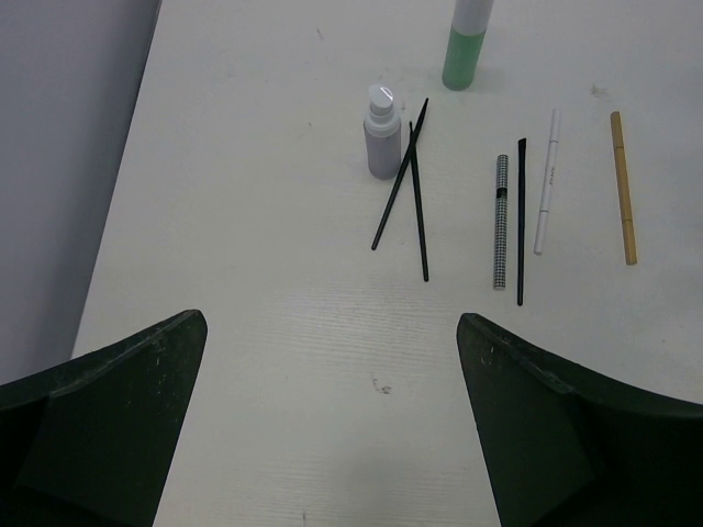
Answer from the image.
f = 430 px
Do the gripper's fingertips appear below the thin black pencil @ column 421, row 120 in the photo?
Yes.
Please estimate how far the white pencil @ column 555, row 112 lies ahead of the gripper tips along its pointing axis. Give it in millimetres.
Around 299 mm forward.
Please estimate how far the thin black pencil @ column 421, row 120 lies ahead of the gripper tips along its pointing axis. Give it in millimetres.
Around 295 mm forward.
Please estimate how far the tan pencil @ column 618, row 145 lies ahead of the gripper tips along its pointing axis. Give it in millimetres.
Around 261 mm forward.
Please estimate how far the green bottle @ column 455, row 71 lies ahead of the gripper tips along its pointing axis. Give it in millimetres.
Around 324 mm forward.
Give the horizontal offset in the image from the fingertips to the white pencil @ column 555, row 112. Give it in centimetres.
21 cm to the right.
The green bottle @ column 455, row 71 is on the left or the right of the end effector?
Right, I think.
